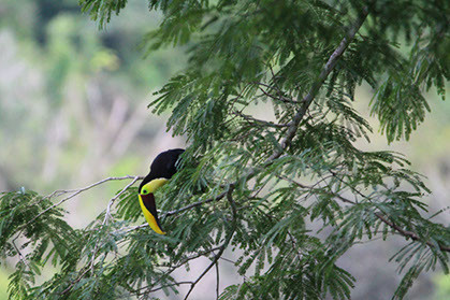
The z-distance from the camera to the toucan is 3.04 m.
